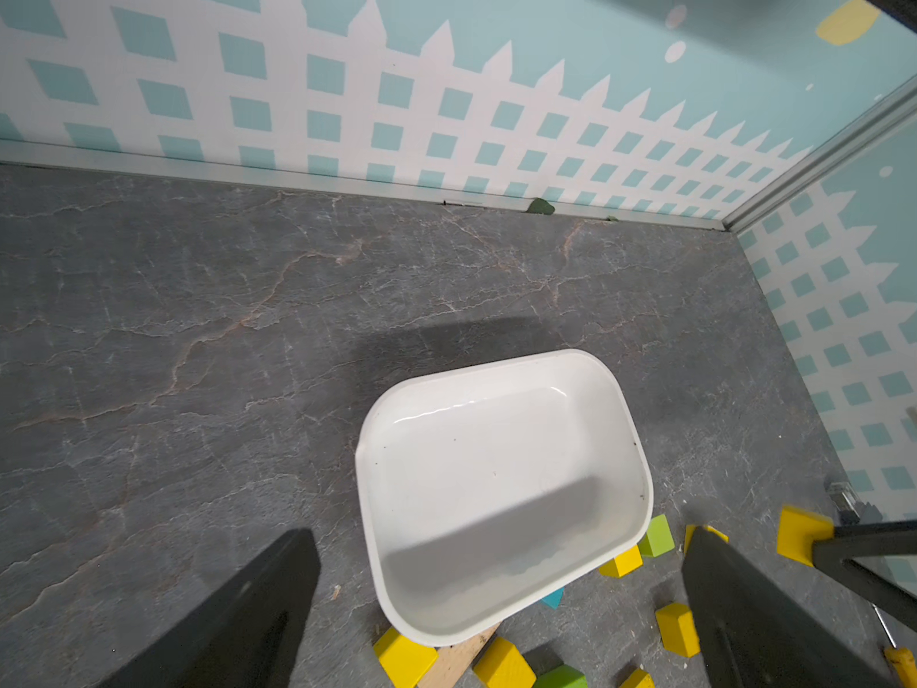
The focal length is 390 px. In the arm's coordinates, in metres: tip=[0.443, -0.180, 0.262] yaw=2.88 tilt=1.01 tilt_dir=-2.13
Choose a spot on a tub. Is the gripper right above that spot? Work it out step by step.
Tub: pixel (369, 456)
Going straight down, the gripper lands at: (375, 549)
Offset right in the image ≈ -0.011 m
Offset up in the image ≈ 0.055 m
Image right, in the arm's axes = (cos(yaw), sin(yaw)) = (cos(2.88), sin(2.88)) = (-0.966, 0.259)
Image up, in the arm's axes = (-sin(yaw), cos(yaw)) = (-0.259, -0.966)
Move = offset right · image right + offset up · image up = -0.011 · (-0.966, 0.259) + 0.055 · (-0.259, -0.966) = (-0.004, -0.056) m
Target = tip + move = (0.443, -0.180) + (-0.004, -0.056) = (0.439, -0.236) m
Length of the move = √((-0.004)² + (-0.056)²) = 0.056 m
Lined up (within 0.02 m)? 0.056 ≥ 0.02, so no
